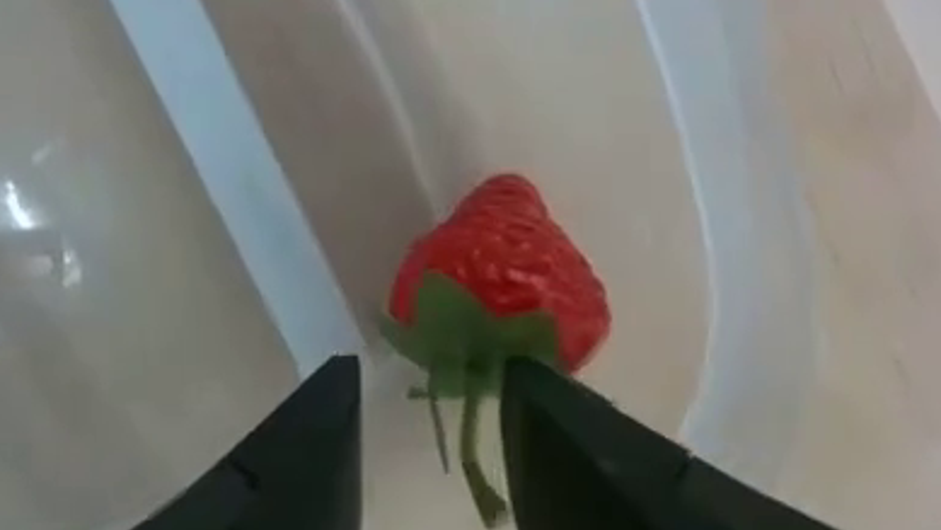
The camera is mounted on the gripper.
Query: what sideways move puts the gripper in line with the strawberry in cm?
Result: 0.7 cm right.
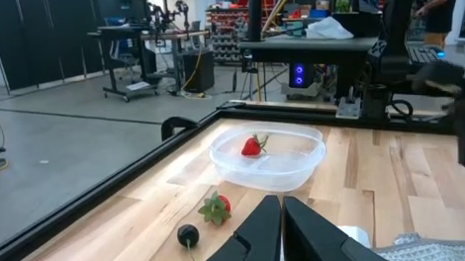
Query: what sideways move puts the gripper in line with the strawberry at [216, 209]?
(a) 5.4 cm left
(b) 5.4 cm right
Result: a
